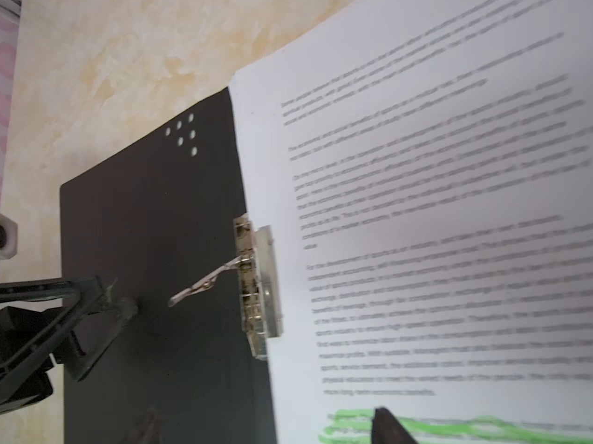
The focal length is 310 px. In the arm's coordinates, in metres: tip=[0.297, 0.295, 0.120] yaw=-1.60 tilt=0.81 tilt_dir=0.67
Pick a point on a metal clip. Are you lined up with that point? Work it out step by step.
Metal clip: at (255, 262)
Where the gripper would land if it went straight down: (359, 361)
Offset right in the image ~ -0.071 m
Offset up in the image ~ 0.056 m
Image right, in the arm's axes = (cos(yaw), sin(yaw)) = (cos(-1.60), sin(-1.60)) = (-0.029, -1.000)
Image up, in the arm's axes = (-sin(yaw), cos(yaw)) = (1.000, -0.029)
Move = offset right * image right + offset up * image up = -0.071 * (-0.029, -1.000) + 0.056 * (1.000, -0.029) = (0.058, 0.069) m
Target = tip + move = (0.297, 0.295) + (0.058, 0.069) = (0.355, 0.364) m
Distance to move = sqrt(0.058**2 + 0.069**2) = 0.090 m
Lined up (within 0.02 m)? 0.090 >= 0.02, so no
